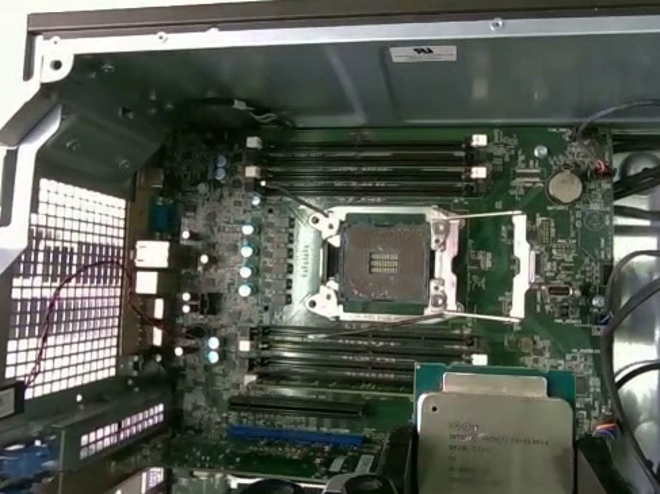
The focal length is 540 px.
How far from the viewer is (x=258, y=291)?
1.174 ft

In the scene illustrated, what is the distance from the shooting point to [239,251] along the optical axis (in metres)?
0.363

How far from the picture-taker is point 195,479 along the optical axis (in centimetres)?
35.7

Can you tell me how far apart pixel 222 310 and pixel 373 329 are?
10.2 centimetres

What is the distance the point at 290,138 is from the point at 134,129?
0.318 feet

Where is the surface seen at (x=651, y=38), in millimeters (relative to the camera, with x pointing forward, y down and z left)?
(195, -80, -123)

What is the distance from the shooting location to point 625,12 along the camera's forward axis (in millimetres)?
184

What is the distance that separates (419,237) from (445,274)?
0.094 ft

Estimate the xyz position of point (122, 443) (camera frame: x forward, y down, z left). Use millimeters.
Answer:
(315, 112, 118)

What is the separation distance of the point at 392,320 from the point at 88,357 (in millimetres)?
178

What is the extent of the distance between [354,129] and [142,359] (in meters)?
0.204

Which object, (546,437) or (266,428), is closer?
(546,437)

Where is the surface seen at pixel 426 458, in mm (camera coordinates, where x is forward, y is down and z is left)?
(140, 55, -25)

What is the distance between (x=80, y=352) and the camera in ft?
1.012

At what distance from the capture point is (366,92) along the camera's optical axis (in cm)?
29.0

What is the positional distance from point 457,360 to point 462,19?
0.657 feet

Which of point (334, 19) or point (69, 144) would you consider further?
point (69, 144)

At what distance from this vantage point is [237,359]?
35.9 cm

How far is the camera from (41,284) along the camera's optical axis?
0.278 metres

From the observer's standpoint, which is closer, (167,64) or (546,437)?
(546,437)

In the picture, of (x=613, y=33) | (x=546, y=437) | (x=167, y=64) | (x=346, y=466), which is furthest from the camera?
(x=346, y=466)

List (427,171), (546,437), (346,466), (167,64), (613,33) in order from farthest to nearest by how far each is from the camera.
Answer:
(427,171) → (346,466) → (167,64) → (613,33) → (546,437)

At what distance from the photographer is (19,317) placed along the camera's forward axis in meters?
0.265
